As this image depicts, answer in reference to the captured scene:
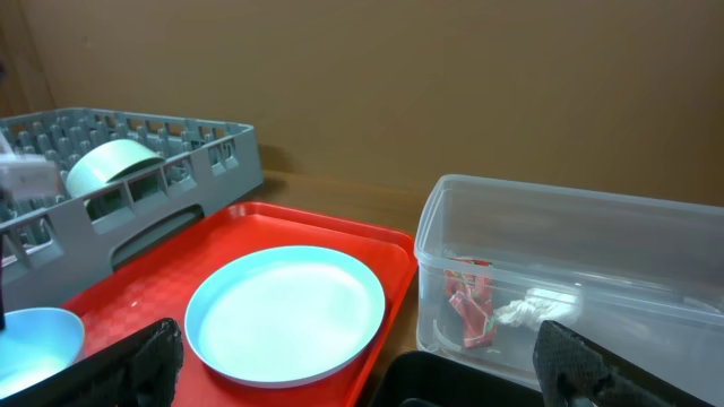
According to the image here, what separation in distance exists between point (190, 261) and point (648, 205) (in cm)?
49.9

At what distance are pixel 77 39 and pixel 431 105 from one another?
2.479 feet

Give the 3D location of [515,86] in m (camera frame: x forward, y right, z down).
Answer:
(0.518, 0.222, -0.164)

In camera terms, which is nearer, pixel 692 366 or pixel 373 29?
pixel 692 366

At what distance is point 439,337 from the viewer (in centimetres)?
31.5

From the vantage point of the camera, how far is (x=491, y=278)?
10.24 inches

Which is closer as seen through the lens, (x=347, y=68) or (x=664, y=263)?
(x=664, y=263)

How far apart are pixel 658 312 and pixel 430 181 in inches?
16.21

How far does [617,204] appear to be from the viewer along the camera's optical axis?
14.51 inches

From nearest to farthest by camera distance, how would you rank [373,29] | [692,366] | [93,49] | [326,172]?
[692,366] < [373,29] < [326,172] < [93,49]

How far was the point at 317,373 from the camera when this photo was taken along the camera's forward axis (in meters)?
0.281

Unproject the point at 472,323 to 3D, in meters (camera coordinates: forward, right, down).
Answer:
(0.291, 0.090, 0.097)

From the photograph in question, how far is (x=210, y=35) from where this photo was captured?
651 millimetres

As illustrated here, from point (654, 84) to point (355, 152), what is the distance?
0.428m

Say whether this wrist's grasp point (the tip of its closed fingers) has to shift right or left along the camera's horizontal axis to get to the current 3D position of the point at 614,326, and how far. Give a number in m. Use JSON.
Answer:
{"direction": "right", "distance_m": 0.174}

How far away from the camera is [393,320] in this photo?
0.343 metres

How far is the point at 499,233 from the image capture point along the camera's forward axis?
42.6cm

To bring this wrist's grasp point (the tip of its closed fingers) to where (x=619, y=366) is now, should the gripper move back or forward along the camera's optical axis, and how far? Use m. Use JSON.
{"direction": "back", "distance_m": 0.027}

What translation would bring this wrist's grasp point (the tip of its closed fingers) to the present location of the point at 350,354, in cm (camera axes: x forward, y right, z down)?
(20.9, -0.7, 9.1)

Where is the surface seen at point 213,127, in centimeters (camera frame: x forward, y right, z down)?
(66.2, -26.3, -13.6)

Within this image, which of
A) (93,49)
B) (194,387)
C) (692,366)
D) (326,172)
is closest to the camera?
(692,366)

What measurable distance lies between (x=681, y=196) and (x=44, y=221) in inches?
29.88

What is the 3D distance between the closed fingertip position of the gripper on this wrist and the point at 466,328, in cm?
22.9

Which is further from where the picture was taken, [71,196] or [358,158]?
[358,158]

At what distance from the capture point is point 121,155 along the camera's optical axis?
42.7cm

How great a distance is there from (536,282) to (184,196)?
0.441 metres

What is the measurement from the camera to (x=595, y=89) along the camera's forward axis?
0.485m
